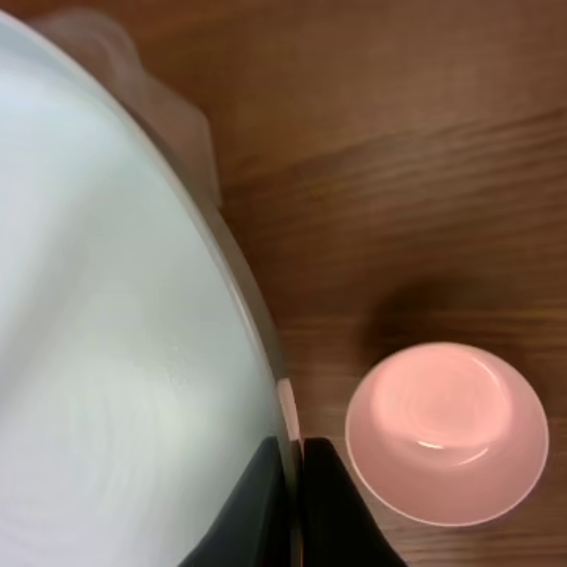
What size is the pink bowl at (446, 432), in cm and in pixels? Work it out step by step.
Physical size ≈ 12.2 cm
Edge pixels: (345, 434), (547, 434)
Size in pixels = 547 - 345 = 202 px
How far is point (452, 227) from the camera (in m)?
0.34
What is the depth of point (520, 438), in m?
0.33
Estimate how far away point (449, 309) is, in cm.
34.7
